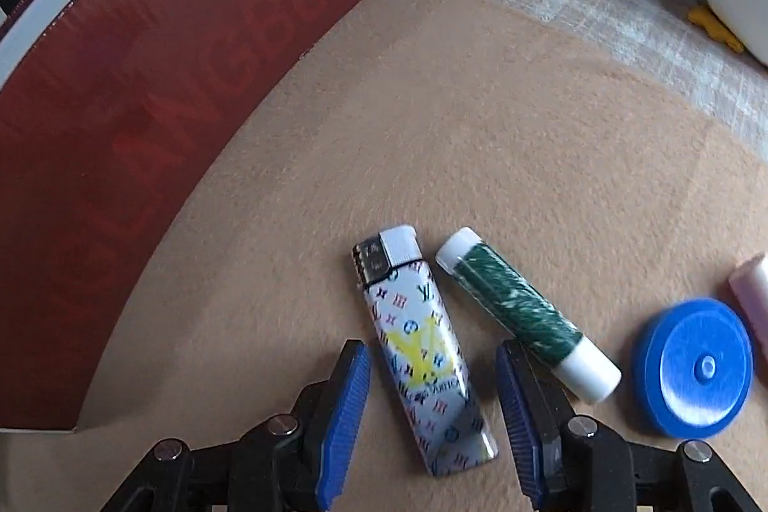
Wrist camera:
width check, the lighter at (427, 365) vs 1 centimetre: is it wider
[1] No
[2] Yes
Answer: [2] Yes
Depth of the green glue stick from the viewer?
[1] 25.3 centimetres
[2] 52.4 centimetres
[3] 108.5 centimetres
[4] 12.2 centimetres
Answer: [4] 12.2 centimetres
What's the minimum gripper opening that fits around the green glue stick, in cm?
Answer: 1.5 centimetres
